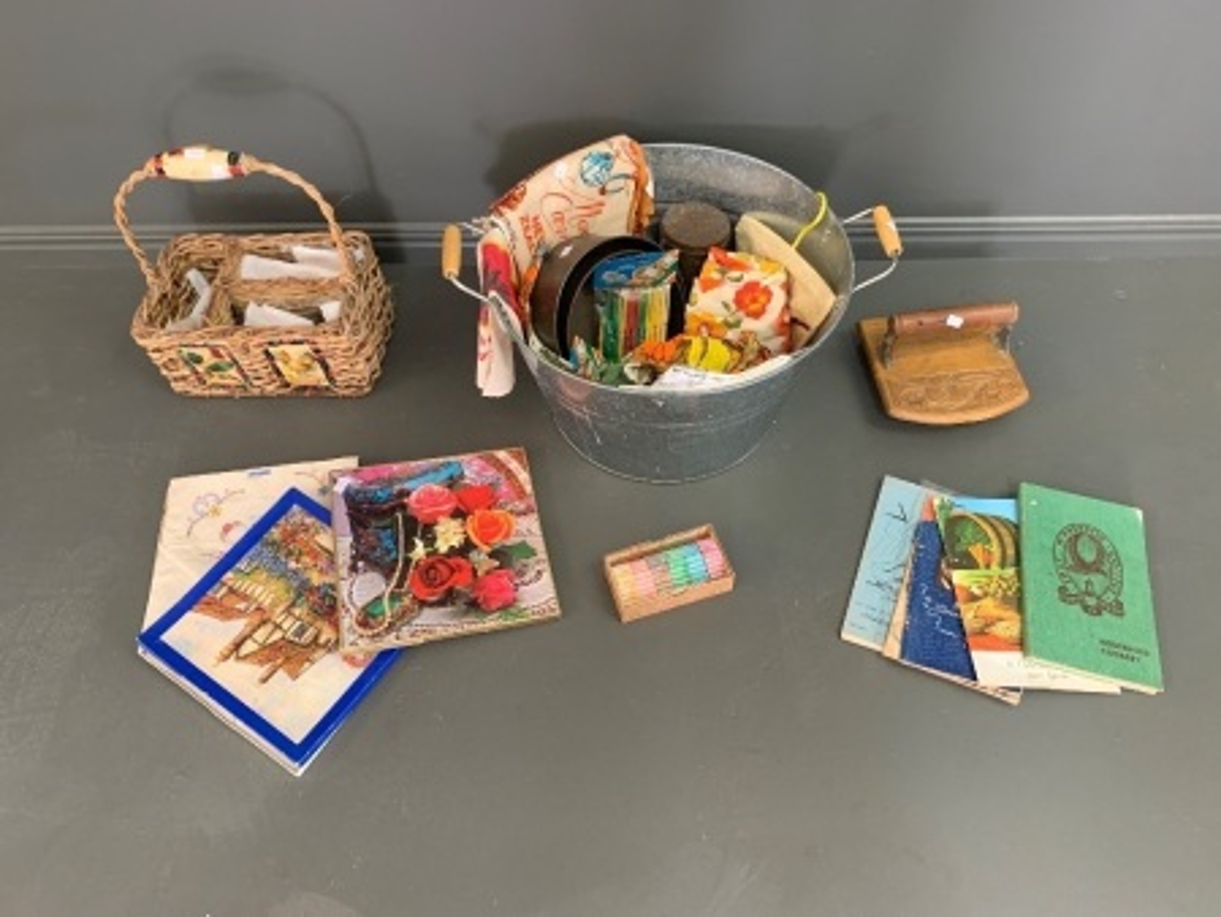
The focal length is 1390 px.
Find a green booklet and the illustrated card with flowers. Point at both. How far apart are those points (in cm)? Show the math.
Green booklet: pixel (1089, 587), depth ≈ 142.6 cm
Illustrated card with flowers: pixel (438, 549), depth ≈ 144.2 cm
Difference across the image ≈ 67.2 cm
Depth difference = 144.2 - 142.6 = 1.6 cm
Total distance = √(difference across the image² + depth difference²) = √(67.2² + 1.6²) = 67.2 cm
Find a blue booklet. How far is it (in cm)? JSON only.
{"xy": [269, 638], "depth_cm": 140.8}
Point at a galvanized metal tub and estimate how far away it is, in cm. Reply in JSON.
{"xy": [706, 411], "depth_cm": 137.0}
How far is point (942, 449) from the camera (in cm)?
155.0
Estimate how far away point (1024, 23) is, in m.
1.49
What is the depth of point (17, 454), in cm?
156.5
